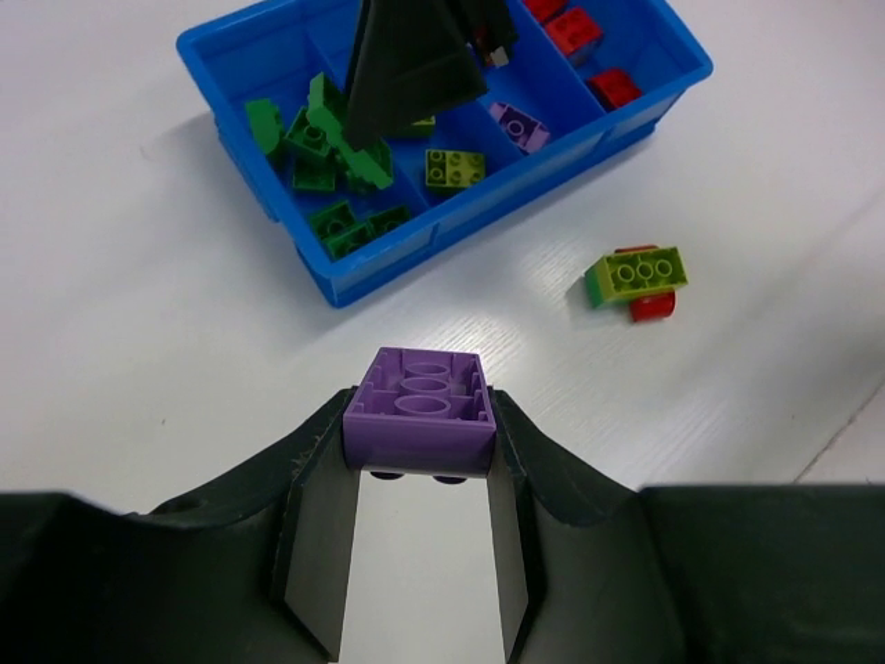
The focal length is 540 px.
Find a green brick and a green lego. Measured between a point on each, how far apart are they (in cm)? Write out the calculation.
Green brick: pixel (306, 141), depth ≈ 39.8 cm
Green lego: pixel (452, 169), depth ≈ 42.5 cm
Difference across the image ≈ 10.9 cm
Depth difference = 42.5 − 39.8 = 2.7 cm
Distance = √(difference across the image² + depth difference²) = √(10.9² + 2.7²) = 11.2 cm
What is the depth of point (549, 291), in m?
0.436
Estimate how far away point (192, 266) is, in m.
0.397
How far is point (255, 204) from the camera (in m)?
0.417
